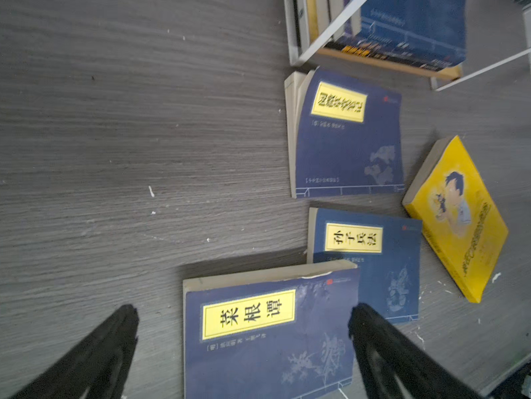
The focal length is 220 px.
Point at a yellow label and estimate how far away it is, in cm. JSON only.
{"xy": [262, 311], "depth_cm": 21.2}
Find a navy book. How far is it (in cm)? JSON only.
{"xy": [268, 344], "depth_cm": 21.7}
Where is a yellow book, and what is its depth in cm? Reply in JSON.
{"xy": [448, 198], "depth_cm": 34.3}
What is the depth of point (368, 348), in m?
0.078
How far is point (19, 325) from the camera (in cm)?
16.1
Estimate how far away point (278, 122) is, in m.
0.256
